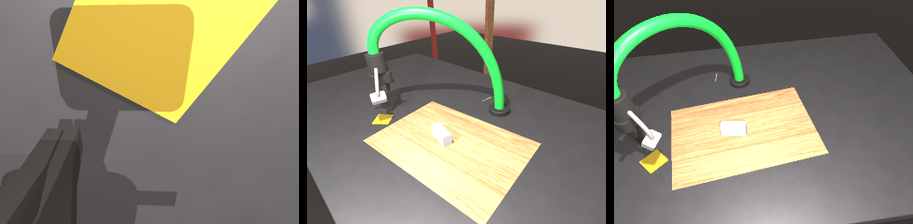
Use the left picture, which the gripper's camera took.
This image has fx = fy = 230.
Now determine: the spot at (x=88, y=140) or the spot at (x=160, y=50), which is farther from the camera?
the spot at (x=88, y=140)

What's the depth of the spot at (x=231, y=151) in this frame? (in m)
0.141 m

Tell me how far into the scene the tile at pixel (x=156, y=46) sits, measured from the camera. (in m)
0.103 m

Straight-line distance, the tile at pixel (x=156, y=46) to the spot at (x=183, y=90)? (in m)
0.026 m

